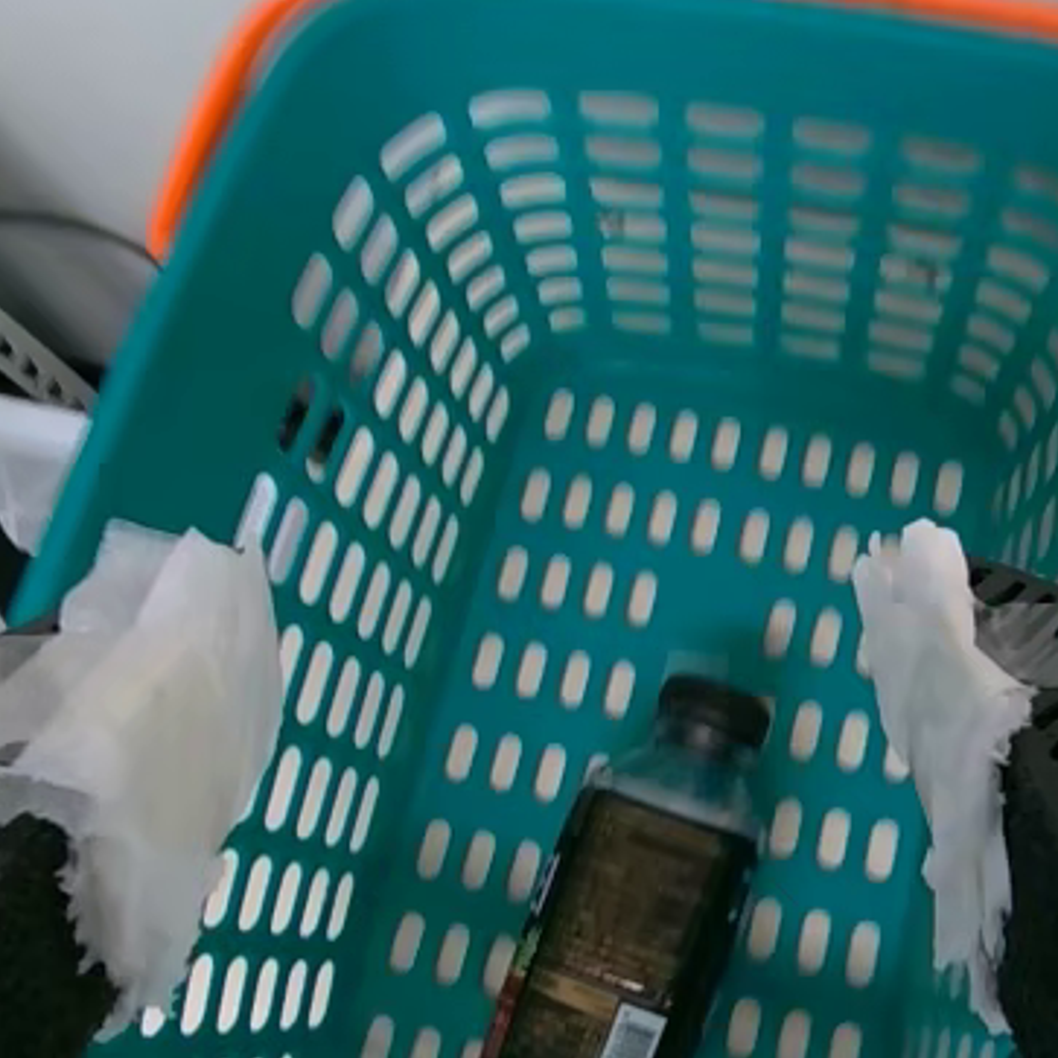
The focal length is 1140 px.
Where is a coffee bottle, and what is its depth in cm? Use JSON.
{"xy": [616, 980], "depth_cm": 34.6}
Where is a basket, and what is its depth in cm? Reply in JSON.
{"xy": [252, 170], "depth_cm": 29.8}
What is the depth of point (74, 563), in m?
0.261
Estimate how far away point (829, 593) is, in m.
0.450
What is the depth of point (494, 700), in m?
0.450
